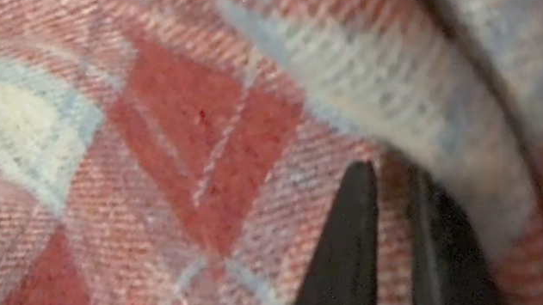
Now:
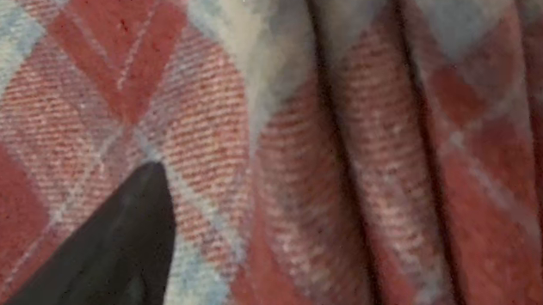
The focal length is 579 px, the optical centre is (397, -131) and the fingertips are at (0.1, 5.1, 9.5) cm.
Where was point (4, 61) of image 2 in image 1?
[68, 149]
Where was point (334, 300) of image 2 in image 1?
out of view
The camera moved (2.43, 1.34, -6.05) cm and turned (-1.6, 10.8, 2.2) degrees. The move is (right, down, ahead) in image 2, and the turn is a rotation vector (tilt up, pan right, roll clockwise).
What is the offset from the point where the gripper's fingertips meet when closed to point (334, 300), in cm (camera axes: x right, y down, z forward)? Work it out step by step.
Same point in image 1: out of view, so can't triangulate
Depth: about 11.0 cm
Right of the camera: about -1.2 cm
Down from the camera: about 7.7 cm
From the fingertips = (right, down, depth) - fingertips = (-1.2, 7.7, 11.0) - (0.1, 5.1, 9.5) = (-1.3, 2.6, 1.5) cm
Between the fingers? no
